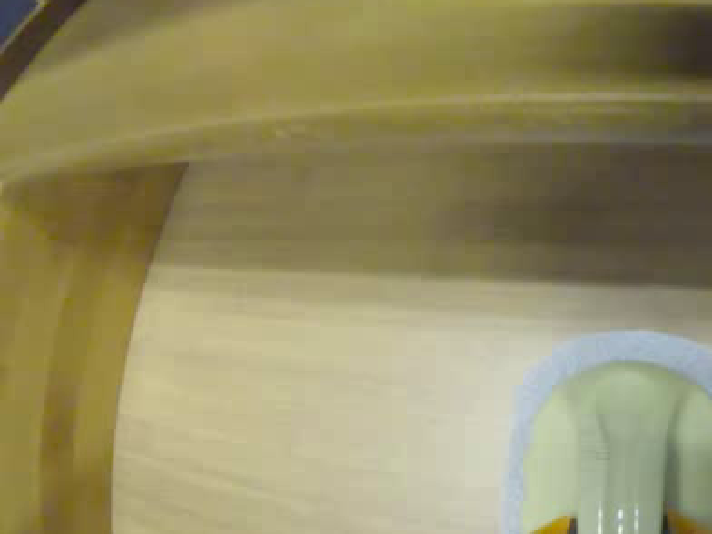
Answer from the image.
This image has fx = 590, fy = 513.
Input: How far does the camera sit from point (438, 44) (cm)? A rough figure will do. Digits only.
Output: 11
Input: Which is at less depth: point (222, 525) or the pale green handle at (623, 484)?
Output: pale green handle at (623, 484)
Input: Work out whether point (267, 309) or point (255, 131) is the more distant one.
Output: point (267, 309)
